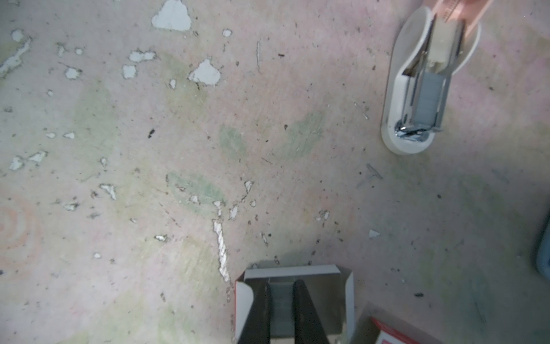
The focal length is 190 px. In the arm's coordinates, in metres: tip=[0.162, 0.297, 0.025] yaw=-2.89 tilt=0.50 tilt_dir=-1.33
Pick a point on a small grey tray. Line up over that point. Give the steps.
Small grey tray: pixel (342, 298)
Spot straight below the gripper: (277, 291)
Gap right in the image ≈ 0.032 m
Gap up in the image ≈ -0.004 m
Image right, in the arm's axes = (cos(yaw), sin(yaw)) = (cos(-2.89), sin(-2.89)) = (-0.969, -0.249)
Image up, in the arm's axes = (-sin(yaw), cos(yaw)) = (0.249, -0.969)
Move = gap right × image right + gap up × image up = 0.032 × (-0.969, -0.249) + (-0.004) × (0.249, -0.969) = (-0.032, -0.004) m
New position = tip + move = (0.162, 0.297) + (-0.032, -0.004) = (0.130, 0.293) m
Length of the move = √((-0.032)² + (-0.004)²) = 0.032 m
Lined up to begin with (within 0.02 m)? 0.032 ≥ 0.02, so no
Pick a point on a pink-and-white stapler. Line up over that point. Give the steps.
Pink-and-white stapler: pixel (422, 89)
Spot straight below the gripper: (277, 291)
Gap right in the image ≈ 0.073 m
Gap up in the image ≈ 0.093 m
Image right, in the arm's axes = (cos(yaw), sin(yaw)) = (cos(-2.89), sin(-2.89)) = (-0.969, -0.249)
Image up, in the arm's axes = (-sin(yaw), cos(yaw)) = (0.249, -0.969)
Move = gap right × image right + gap up × image up = 0.073 × (-0.969, -0.249) + 0.093 × (0.249, -0.969) = (-0.048, -0.108) m
New position = tip + move = (0.162, 0.297) + (-0.048, -0.108) = (0.114, 0.189) m
Length of the move = √((-0.048)² + (-0.108)²) = 0.118 m
Lined up to begin with (within 0.02 m)? 0.118 ≥ 0.02, so no
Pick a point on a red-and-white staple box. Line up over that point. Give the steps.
Red-and-white staple box: pixel (396, 333)
Spot straight below the gripper: (277, 291)
Gap right in the image ≈ 0.065 m
Gap up in the image ≈ -0.029 m
Image right, in the arm's axes = (cos(yaw), sin(yaw)) = (cos(-2.89), sin(-2.89)) = (-0.969, -0.249)
Image up, in the arm's axes = (-sin(yaw), cos(yaw)) = (0.249, -0.969)
Move = gap right × image right + gap up × image up = 0.065 × (-0.969, -0.249) + (-0.029) × (0.249, -0.969) = (-0.070, 0.012) m
New position = tip + move = (0.162, 0.297) + (-0.070, 0.012) = (0.092, 0.309) m
Length of the move = √((-0.070)² + 0.012²) = 0.071 m
Lined up to begin with (within 0.02 m)? 0.071 ≥ 0.02, so no
